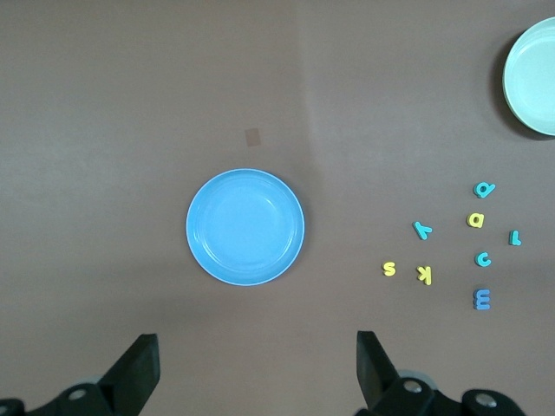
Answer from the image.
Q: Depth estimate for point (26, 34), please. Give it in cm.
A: 55.9
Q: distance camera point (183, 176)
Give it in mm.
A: 578
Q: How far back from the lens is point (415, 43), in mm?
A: 573
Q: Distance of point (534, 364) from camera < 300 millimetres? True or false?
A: False.
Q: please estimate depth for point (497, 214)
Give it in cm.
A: 59.3
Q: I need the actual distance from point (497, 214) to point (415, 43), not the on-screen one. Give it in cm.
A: 33.2
